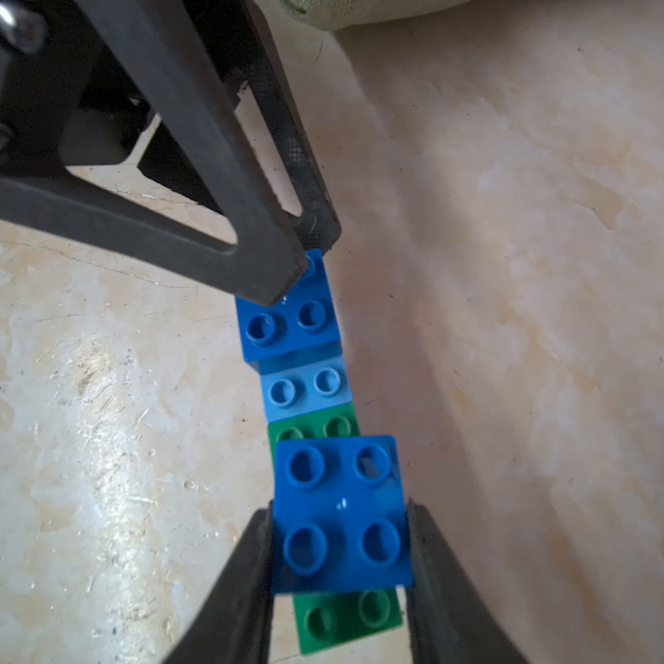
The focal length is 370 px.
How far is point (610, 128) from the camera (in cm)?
28.0
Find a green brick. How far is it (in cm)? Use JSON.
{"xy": [339, 618], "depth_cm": 9.5}
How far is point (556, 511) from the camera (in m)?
0.192
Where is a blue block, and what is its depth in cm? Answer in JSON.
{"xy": [339, 547], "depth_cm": 8.6}
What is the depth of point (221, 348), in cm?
22.1
